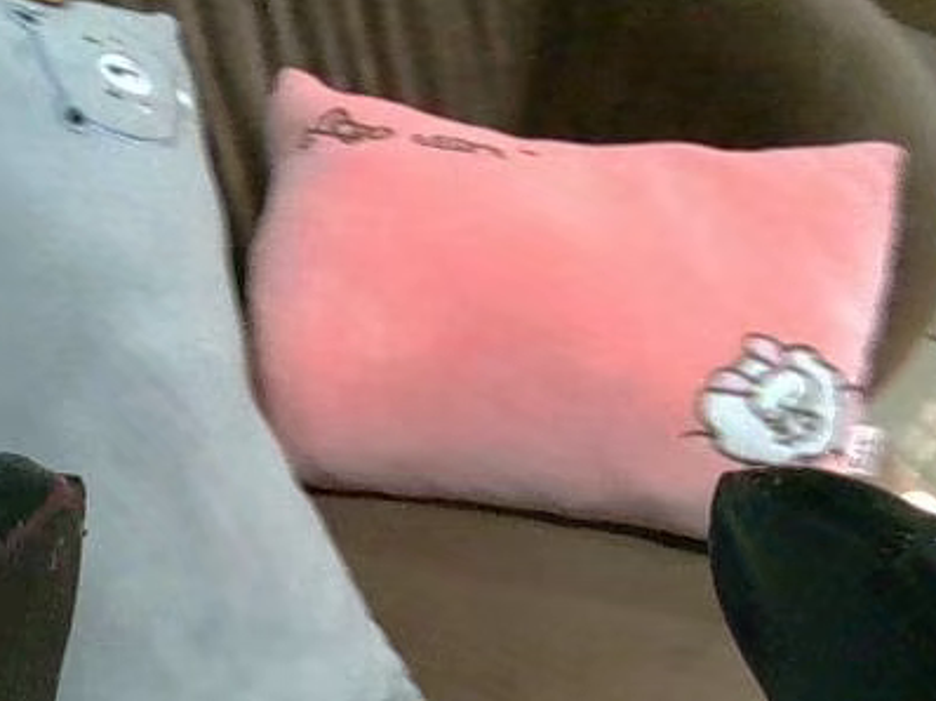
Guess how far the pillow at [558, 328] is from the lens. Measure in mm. 512 mm
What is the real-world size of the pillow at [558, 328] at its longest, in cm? 34 cm
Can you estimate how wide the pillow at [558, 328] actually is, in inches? 8 in
